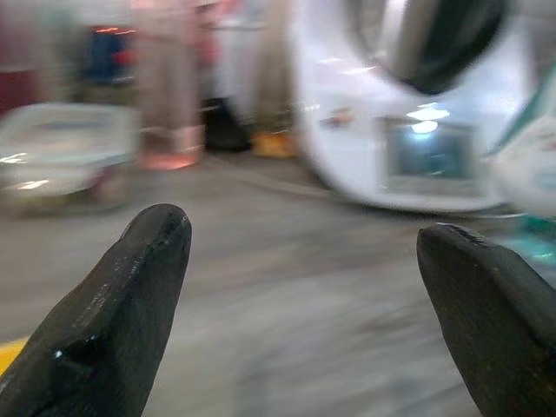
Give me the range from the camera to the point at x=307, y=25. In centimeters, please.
40.1 centimeters.
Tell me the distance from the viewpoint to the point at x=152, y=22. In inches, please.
14.1 inches.
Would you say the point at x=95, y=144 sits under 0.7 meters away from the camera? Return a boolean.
True
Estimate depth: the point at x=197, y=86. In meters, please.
0.422 meters.
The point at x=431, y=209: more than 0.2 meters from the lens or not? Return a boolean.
True
